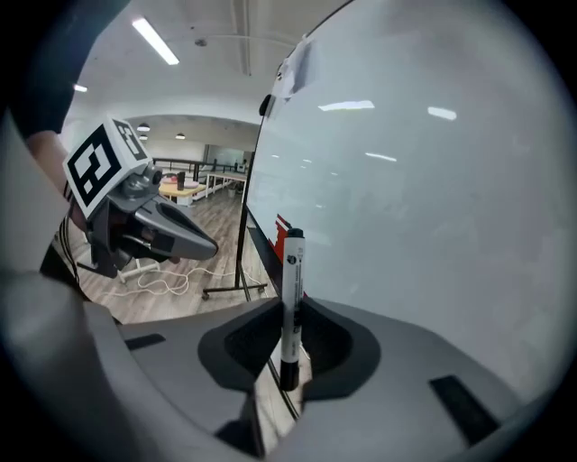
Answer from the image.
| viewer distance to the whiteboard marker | 105 mm |
